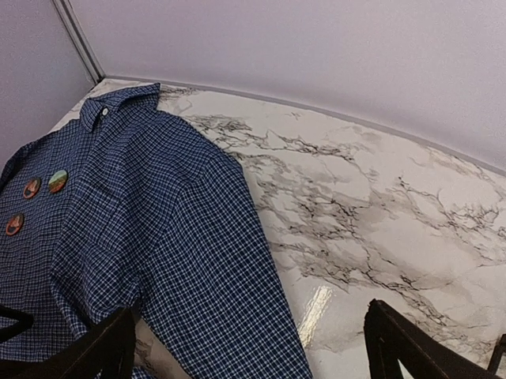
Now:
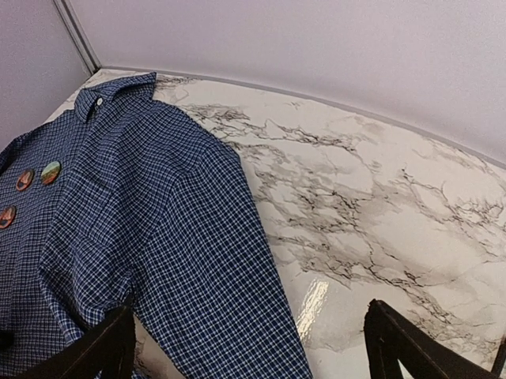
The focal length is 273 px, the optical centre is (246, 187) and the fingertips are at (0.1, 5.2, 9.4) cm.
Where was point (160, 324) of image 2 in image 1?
[167, 327]
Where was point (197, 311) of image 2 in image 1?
[202, 315]
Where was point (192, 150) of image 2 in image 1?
[196, 160]
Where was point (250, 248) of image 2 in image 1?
[253, 254]
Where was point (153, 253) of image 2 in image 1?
[160, 260]
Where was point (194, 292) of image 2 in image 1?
[199, 297]
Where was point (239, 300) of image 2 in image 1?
[242, 304]
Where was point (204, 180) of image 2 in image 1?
[208, 189]
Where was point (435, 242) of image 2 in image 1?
[430, 247]
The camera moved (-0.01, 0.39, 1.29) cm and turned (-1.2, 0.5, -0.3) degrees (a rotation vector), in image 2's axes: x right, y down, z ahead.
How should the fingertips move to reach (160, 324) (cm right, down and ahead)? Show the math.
Match in image 1: (167, 327)
Lens distortion: too large to triangulate
Depth by eye ≈ 20.8 cm
Right of the camera ≈ -7.4 cm
Down from the camera ≈ 11.8 cm
From the fingertips = (right, down, depth) − fingertips = (-7.4, 11.8, 20.8) − (0.1, 5.2, 9.4) = (-7.5, 6.6, 11.4) cm
Between the fingers? no
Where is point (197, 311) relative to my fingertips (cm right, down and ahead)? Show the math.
Match in image 1: (202, 315)
Lens distortion: too large to triangulate
Depth by eye ≈ 21.6 cm
Right of the camera ≈ -4.3 cm
Down from the camera ≈ 10.7 cm
From the fingertips = (right, down, depth) − fingertips = (-4.3, 10.7, 21.6) − (0.1, 5.2, 9.4) = (-4.4, 5.5, 12.2) cm
Between the fingers? no
